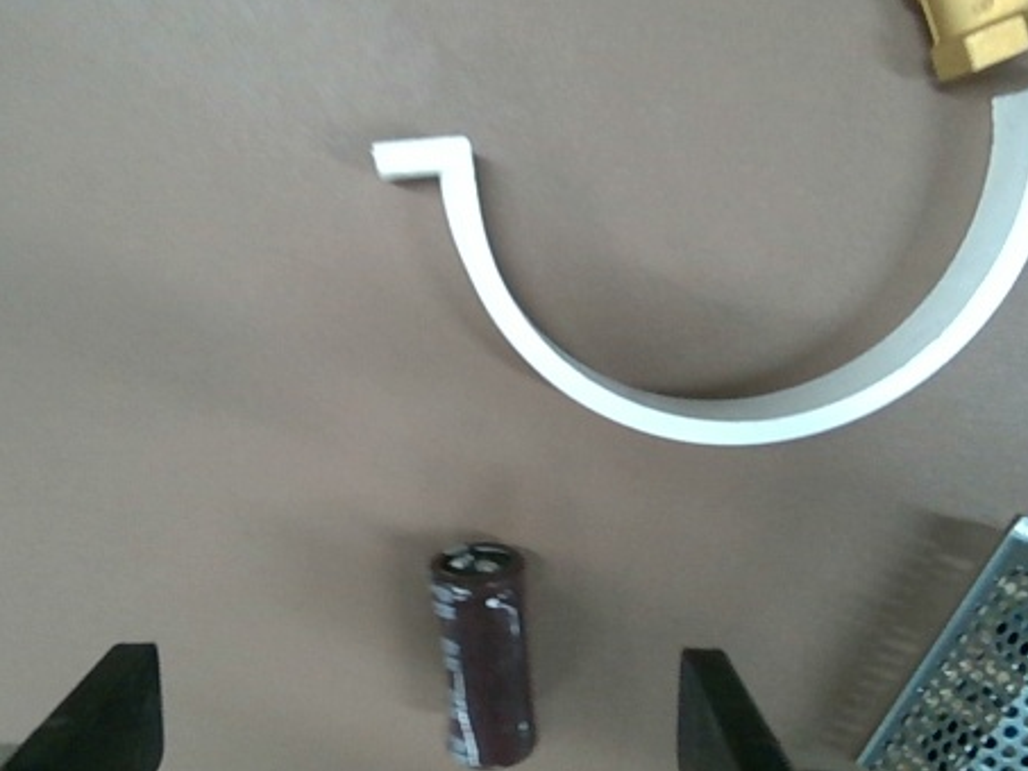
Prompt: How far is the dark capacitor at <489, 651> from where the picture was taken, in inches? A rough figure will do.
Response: 10 in

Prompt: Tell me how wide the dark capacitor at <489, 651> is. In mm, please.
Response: 26 mm

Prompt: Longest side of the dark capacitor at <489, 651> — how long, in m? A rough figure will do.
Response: 0.07 m

